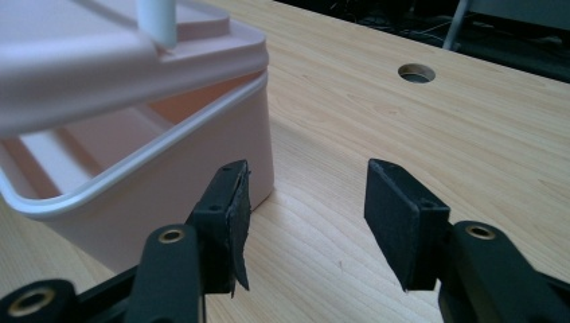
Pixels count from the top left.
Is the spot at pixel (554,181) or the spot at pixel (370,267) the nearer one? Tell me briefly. The spot at pixel (370,267), by the look of it.
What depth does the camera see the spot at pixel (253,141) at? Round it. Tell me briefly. 8 inches or so.
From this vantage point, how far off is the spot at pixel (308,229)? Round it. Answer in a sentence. The depth is 10 inches.
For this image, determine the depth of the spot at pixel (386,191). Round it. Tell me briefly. Somewhere near 3 inches.
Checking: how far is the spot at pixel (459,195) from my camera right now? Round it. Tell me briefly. 11 inches, roughly.
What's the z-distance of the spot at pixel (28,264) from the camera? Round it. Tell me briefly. Estimated at 10 inches.
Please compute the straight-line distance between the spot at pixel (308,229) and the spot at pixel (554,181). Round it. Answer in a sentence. I'd say 9 inches.
